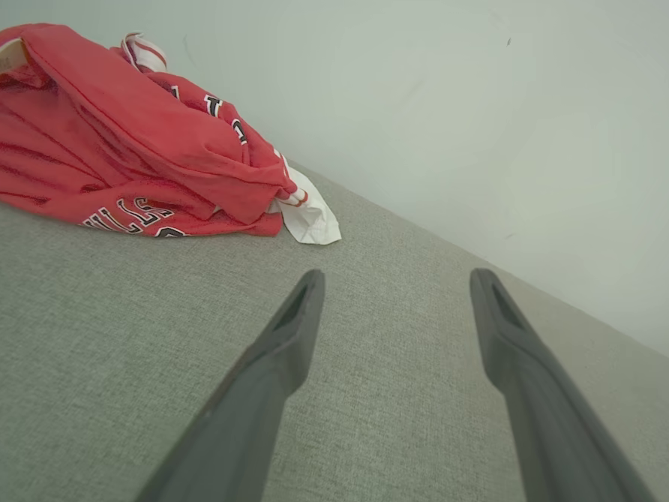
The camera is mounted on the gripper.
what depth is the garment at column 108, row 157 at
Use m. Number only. 0.259
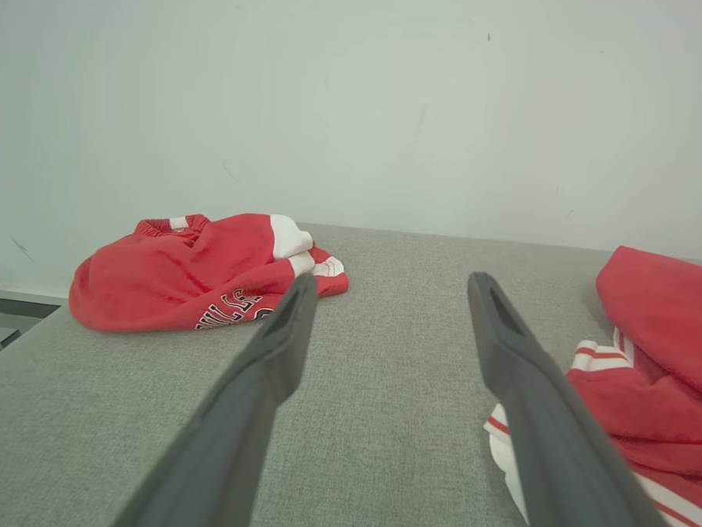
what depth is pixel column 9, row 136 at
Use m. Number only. 0.698
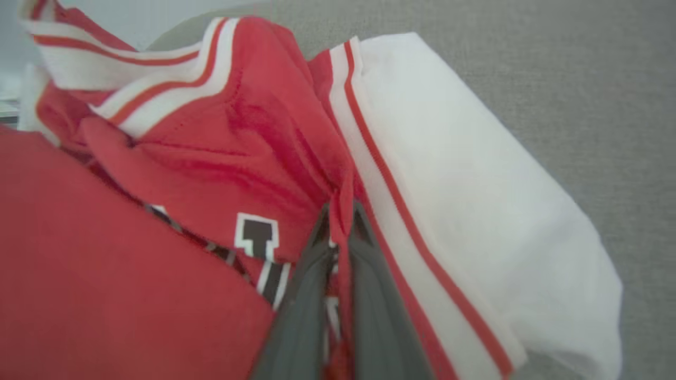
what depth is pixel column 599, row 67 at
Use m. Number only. 0.107
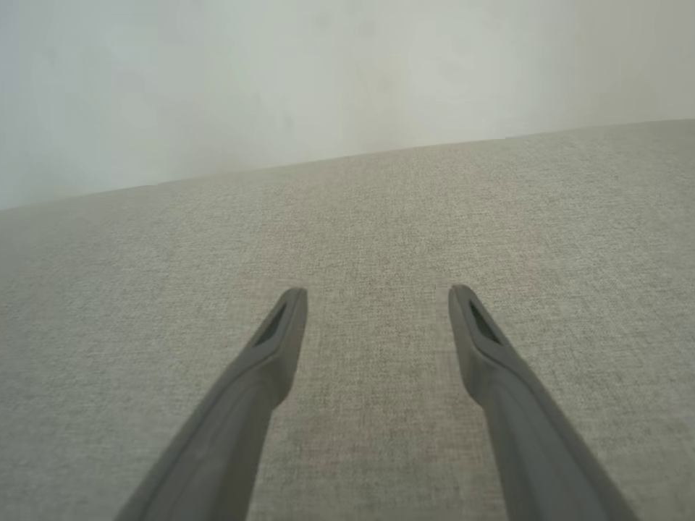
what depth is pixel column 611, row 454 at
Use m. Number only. 0.091
